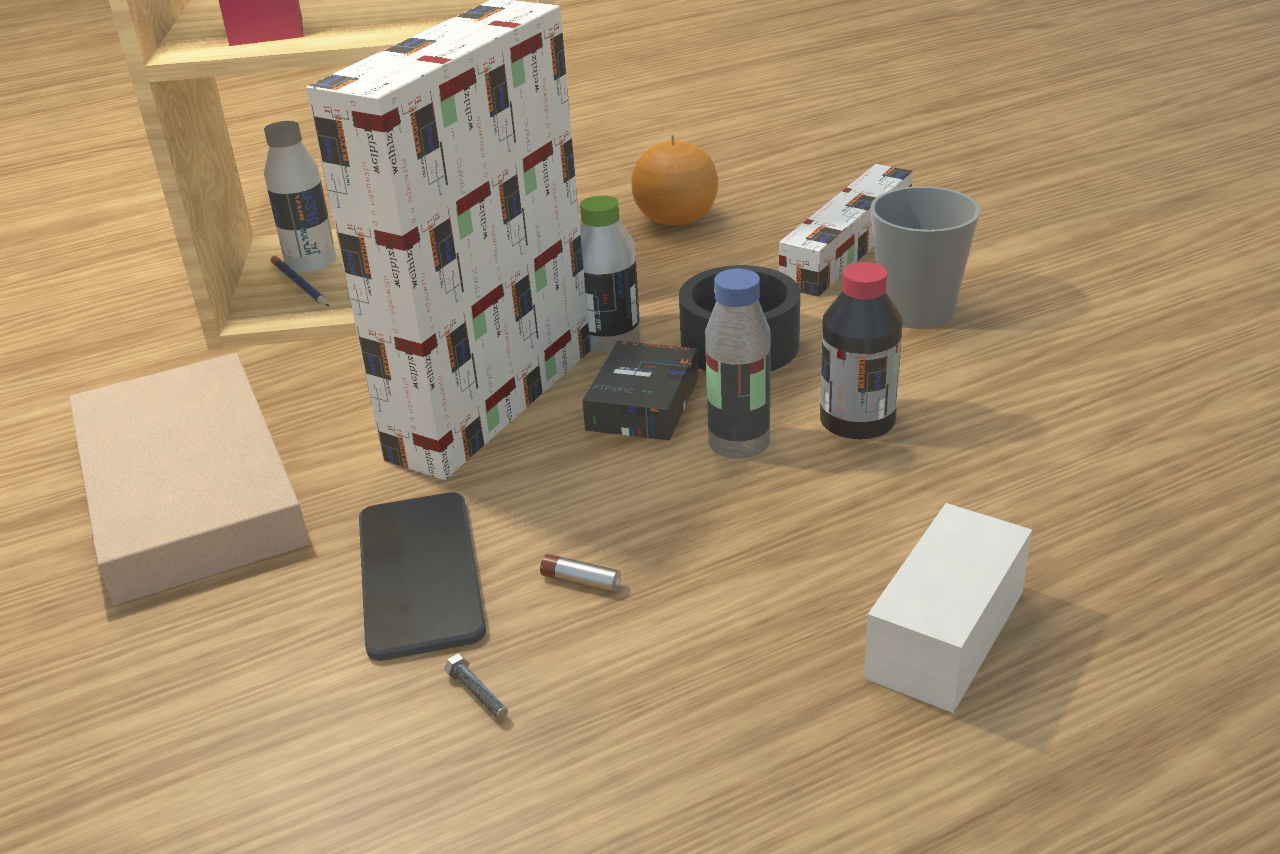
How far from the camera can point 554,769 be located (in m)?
0.67

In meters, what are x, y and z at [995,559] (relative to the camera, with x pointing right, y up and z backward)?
(0.202, -0.075, -0.720)

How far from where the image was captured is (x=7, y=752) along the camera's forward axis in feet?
2.31

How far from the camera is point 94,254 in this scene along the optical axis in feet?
4.07

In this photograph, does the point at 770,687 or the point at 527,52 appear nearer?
the point at 770,687

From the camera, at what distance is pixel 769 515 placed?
0.84 meters

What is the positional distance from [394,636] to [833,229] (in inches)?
21.61

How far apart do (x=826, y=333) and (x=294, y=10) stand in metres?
0.47

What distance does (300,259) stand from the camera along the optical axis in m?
1.15

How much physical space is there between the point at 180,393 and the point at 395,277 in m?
0.24

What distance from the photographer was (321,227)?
44.99 inches

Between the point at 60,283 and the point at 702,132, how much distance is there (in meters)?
0.68

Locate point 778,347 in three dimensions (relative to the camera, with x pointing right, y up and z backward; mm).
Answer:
(108, 62, -985)

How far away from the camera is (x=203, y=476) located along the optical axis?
0.85m

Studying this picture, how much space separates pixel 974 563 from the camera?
71.9 centimetres

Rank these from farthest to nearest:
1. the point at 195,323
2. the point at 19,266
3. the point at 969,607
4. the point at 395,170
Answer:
the point at 19,266 > the point at 195,323 > the point at 395,170 > the point at 969,607

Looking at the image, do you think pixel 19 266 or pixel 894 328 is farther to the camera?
pixel 19 266
